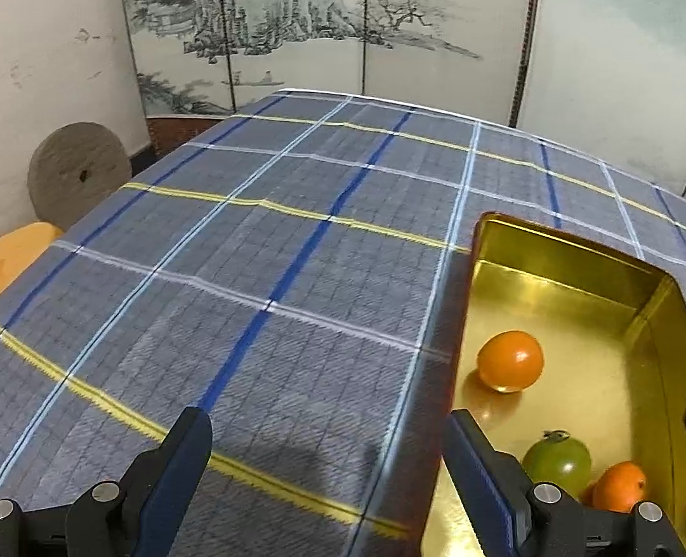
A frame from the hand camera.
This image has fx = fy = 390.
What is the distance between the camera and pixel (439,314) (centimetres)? Maybe 25.7 centimetres.
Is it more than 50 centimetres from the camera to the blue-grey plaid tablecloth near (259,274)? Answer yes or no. no
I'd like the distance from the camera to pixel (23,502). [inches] The camera is 5.4 inches from pixel (23,502).
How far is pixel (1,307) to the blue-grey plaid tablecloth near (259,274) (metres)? Roughly 0.245 metres in a straight line.
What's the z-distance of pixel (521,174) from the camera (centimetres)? 42.1 centimetres, roughly.
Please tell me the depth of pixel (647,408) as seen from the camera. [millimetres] 197 millimetres.
